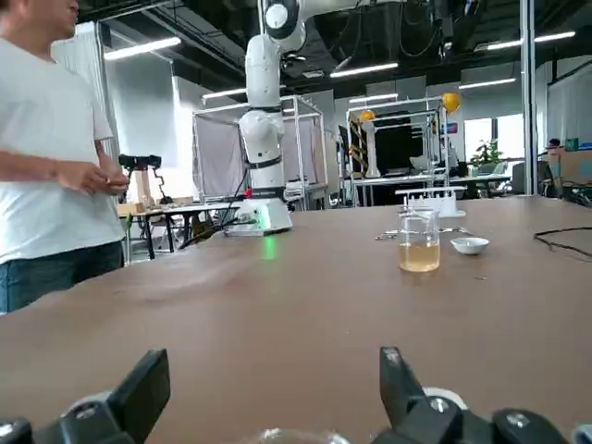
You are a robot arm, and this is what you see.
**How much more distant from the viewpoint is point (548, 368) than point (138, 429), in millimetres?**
Taking point (138, 429) as the reference, point (548, 368) is farther away by 193mm.

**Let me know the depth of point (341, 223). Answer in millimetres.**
Measured from the camera, point (341, 223) is 1306mm away.

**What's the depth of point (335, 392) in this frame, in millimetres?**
In this image, the depth of point (335, 392) is roughly 298mm.

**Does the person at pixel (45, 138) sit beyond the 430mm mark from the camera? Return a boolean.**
true

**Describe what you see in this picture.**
A brown table in a lab-like room holds a clear container of amber liquid and a small white dish, with a white robot arm behind, a person in a white shirt on the left, and black gripper parts in the foreground.

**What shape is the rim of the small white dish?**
Round.

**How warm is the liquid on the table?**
Can't tell from the photo.

